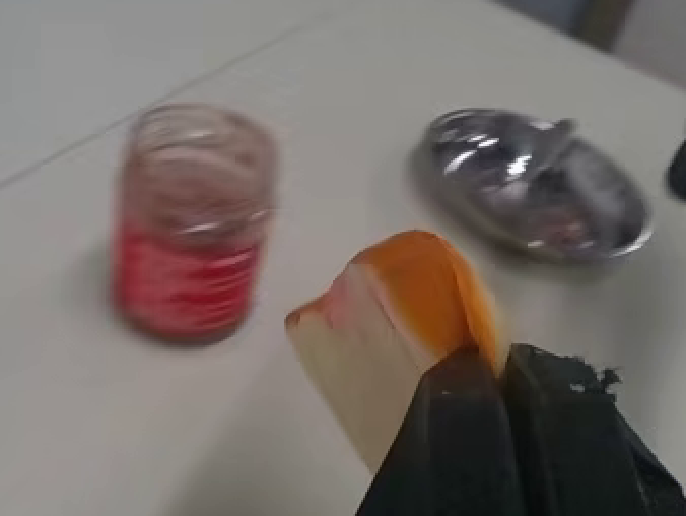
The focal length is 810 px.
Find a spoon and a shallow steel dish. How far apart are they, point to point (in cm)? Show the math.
Spoon: at (553, 149), depth ≈ 49.5 cm
Shallow steel dish: at (534, 185), depth ≈ 48.5 cm
Offset across the image ≈ 2.7 cm
Depth offset = 49.5 - 48.5 = 1.0 cm
Straight-line distance = √(offset across the image² + depth offset²) = √(2.7² + 1.0²) = 2.9 cm
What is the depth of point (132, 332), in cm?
31.2
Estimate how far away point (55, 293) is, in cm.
31.3
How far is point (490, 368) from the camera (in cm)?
8.5
